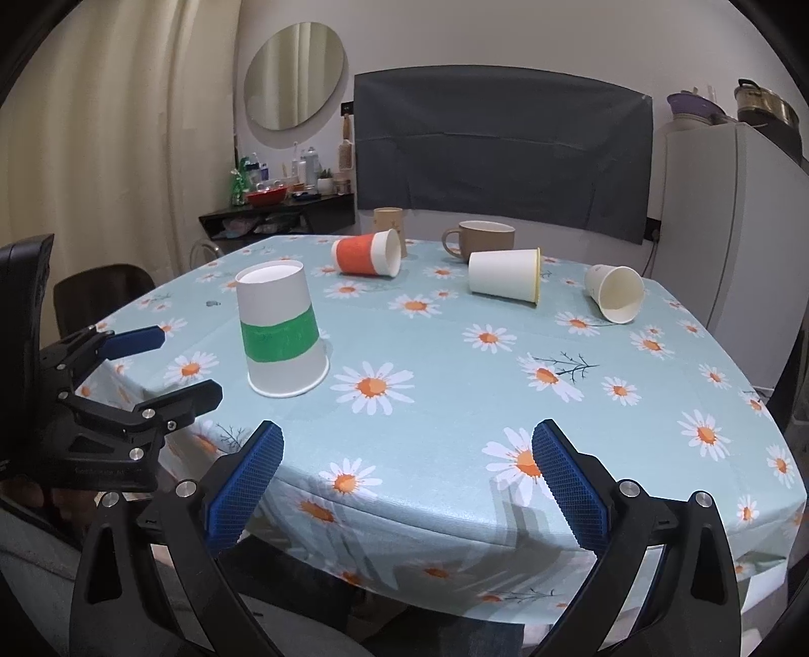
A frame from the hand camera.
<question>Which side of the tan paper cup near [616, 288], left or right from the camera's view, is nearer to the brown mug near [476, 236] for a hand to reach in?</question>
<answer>left</answer>
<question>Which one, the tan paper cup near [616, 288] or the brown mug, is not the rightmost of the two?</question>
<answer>the brown mug</answer>
